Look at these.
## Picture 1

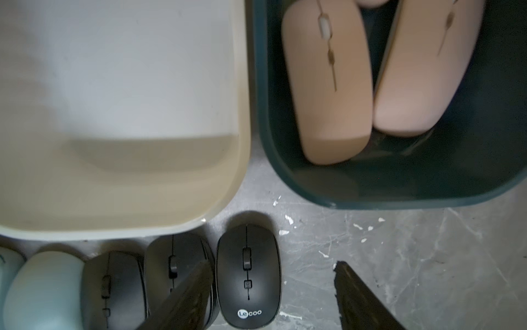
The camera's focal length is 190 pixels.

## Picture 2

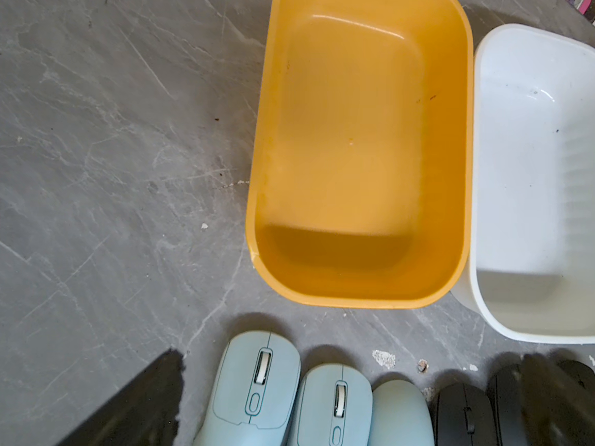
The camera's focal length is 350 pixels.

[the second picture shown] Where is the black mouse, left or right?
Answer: right
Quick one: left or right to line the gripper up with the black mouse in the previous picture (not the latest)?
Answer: left
